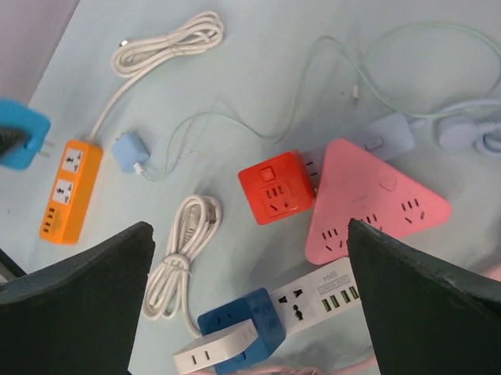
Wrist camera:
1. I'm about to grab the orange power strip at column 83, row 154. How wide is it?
About 5.7 cm.
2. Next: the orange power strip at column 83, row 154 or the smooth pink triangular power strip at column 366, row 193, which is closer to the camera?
The smooth pink triangular power strip.
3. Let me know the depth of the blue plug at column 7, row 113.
About 32.7 cm from the camera.
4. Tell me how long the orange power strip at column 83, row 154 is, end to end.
Around 15.7 cm, longest side.
